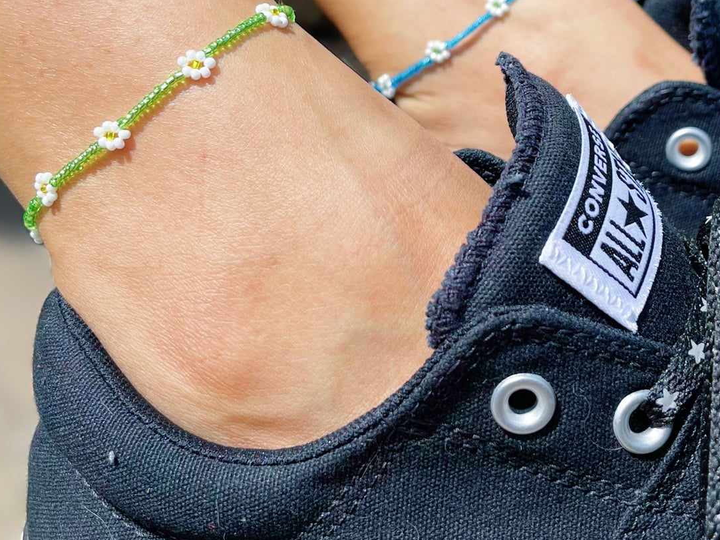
**The converse all star tongue label located at <606, 232> — how long is it? Roughly is fine.**
5cm

**I'm wondering whether the metal eyelet located at <528, 415> is less wide than 3cm.**
yes

**Could you tell me how far apart the metal eyelet located at <528, 415> and the converse all star tongue label located at <606, 232> really are? Roughly is fine.**
4cm

**What's the distance from my viewpoint to the converse all star tongue label located at <606, 232>? Roughly is fine.**
31cm

